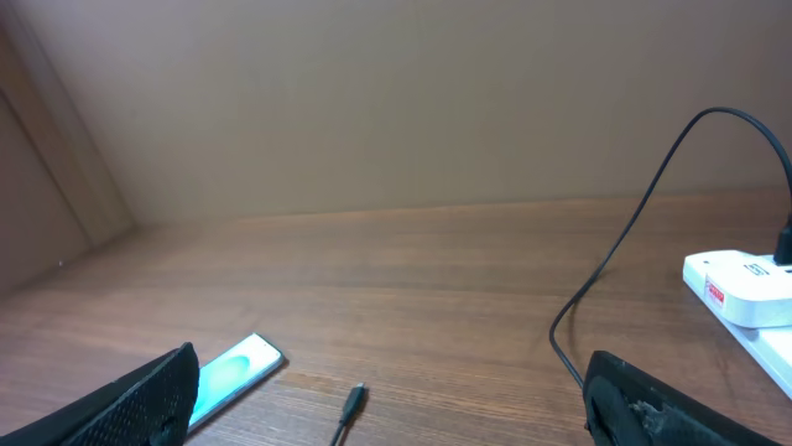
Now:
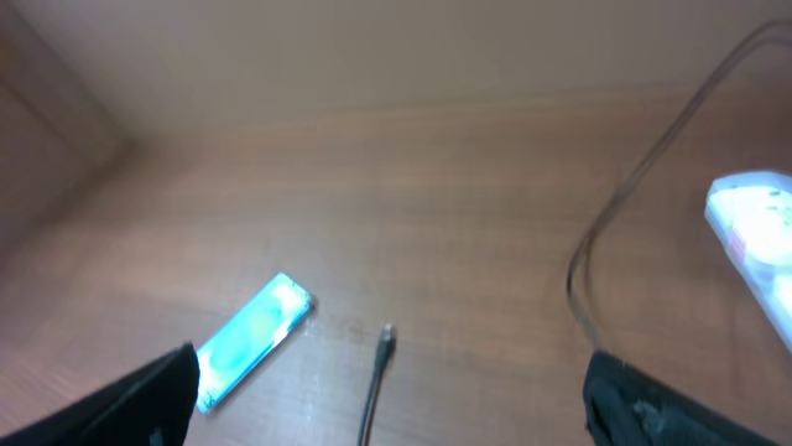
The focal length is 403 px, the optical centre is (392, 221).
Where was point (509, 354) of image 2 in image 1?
[489, 408]
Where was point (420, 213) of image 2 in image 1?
[405, 284]
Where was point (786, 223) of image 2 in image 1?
[757, 274]
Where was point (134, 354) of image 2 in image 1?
hidden
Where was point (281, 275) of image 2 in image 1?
[254, 336]
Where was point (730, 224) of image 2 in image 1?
[706, 281]
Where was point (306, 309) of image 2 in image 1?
[275, 365]
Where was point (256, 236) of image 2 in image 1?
[238, 300]
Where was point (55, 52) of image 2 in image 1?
[95, 139]
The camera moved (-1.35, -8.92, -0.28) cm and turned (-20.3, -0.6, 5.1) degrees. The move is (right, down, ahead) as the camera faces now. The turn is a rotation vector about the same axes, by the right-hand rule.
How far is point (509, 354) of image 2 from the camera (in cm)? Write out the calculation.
In image 1: (489, 408)
Lens distortion: small
Corrected for the turn = (489, 408) rotated by (20.3, 0.6, -5.1) degrees = (494, 245)
Parallax in y = 245 − 354 = -109 px
Pixels from centre = 245 − 221 = 24 px
Depth = (focal length × move down − pixels from centre × move ahead) / parallax = (403 × (-8.92) − 24 × (-0.28)) / (-109) = (-3594.76 − (-6.72)) / (-109) = -3588.04 / (-109) = 32.9 cm
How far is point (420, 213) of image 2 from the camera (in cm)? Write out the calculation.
In image 1: (405, 284)
Lens distortion: small
Corrected for the turn = (405, 284) rotated by (20.3, 0.6, -5.1) degrees = (409, 138)
Parallax in y = 138 − 213 = -75 px
Pixels from centre = 138 − 221 = -83 px
Depth = (focal length × move down − pixels from centre × move ahead) / parallax = (403 × (-8.92) − (-83) × (-0.28)) / (-75) = (-3594.76 − 23.24) / (-75) = -3618 / (-75) = 48.2 cm
